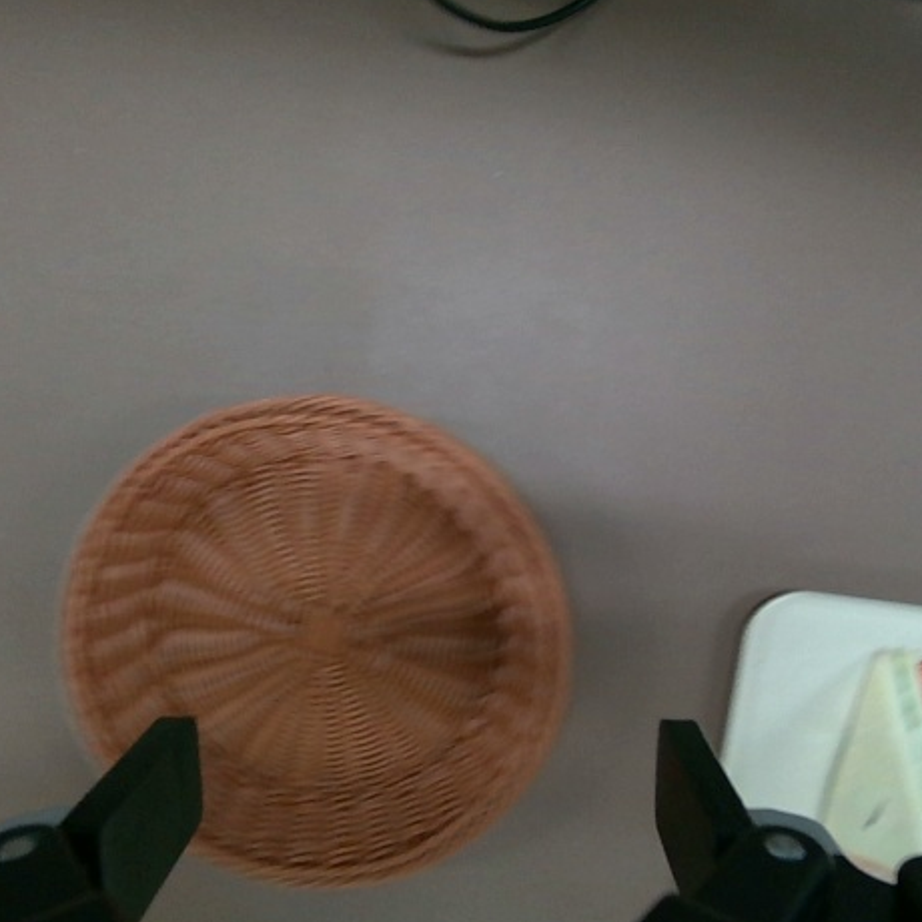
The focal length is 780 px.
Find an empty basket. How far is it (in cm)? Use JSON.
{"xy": [317, 632], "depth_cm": 49.0}
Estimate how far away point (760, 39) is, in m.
0.47
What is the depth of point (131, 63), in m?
0.47
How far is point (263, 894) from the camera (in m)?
0.52
